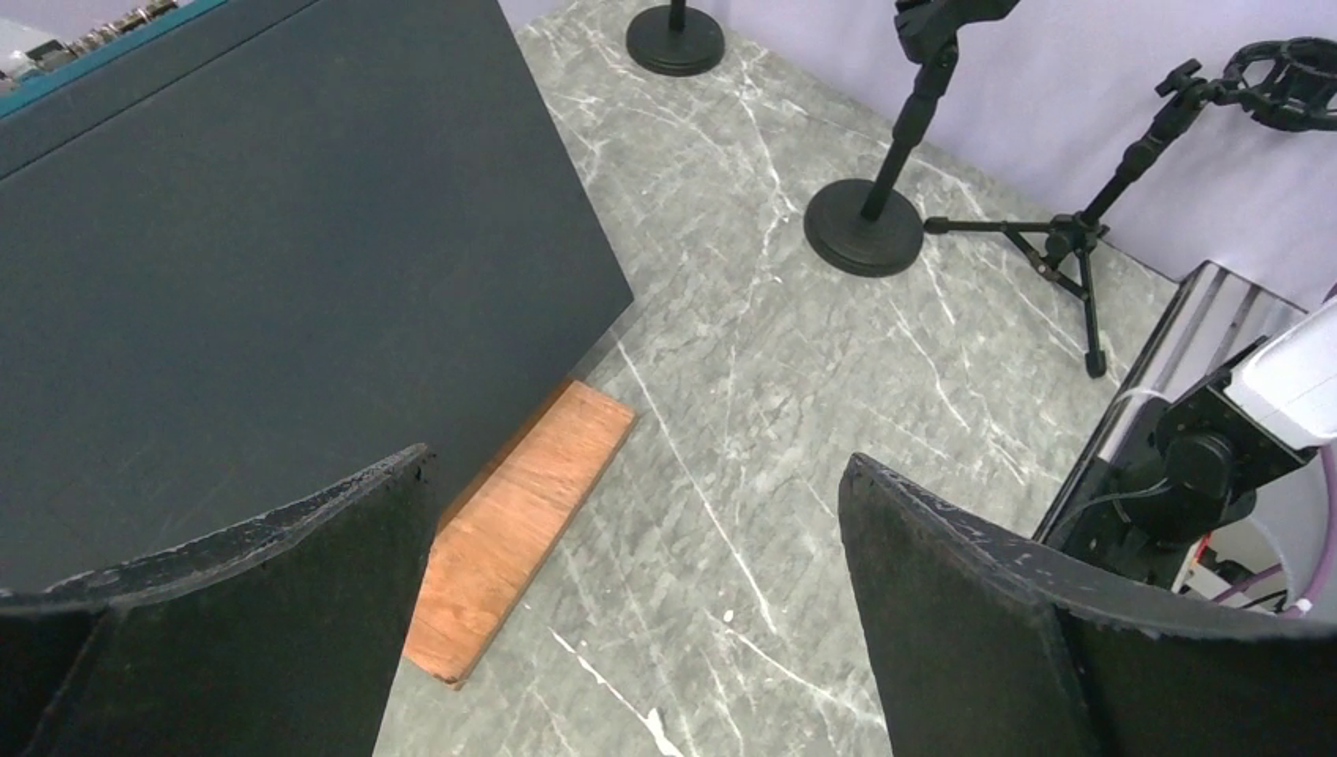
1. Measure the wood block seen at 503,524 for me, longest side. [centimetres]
Best guess, 22 cm.
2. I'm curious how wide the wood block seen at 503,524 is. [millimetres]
It measures about 73 mm.
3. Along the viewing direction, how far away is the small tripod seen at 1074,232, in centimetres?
57 cm or so.
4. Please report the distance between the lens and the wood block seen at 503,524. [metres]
0.46 m or so.
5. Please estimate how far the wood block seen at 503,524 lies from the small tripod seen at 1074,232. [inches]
Straight line: 20 in.
